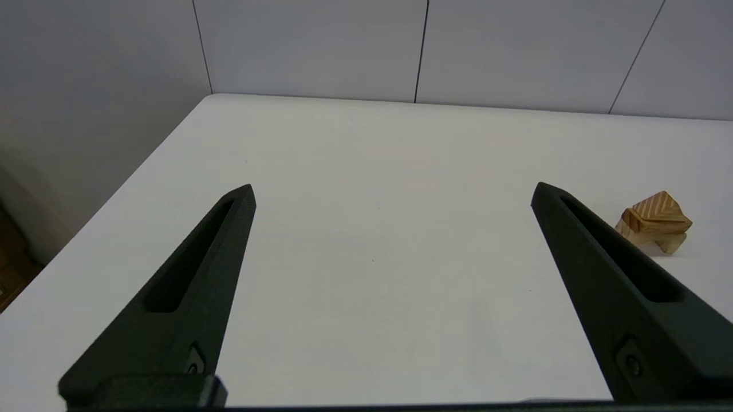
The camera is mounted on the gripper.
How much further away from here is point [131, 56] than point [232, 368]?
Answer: 15.0 in
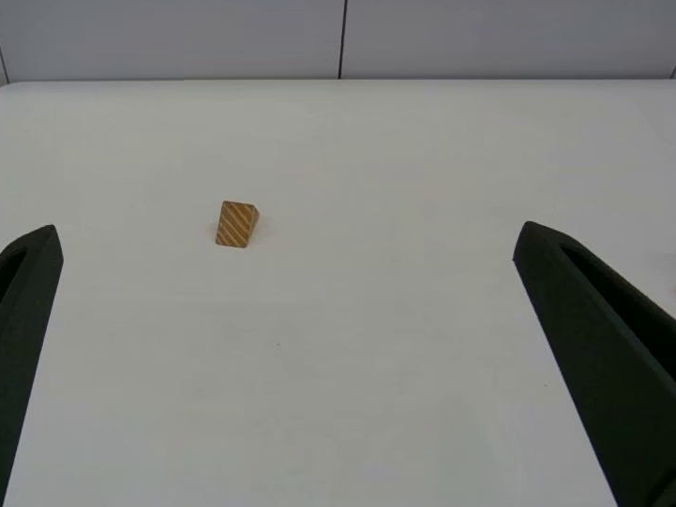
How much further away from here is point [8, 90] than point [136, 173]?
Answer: 4.9 in
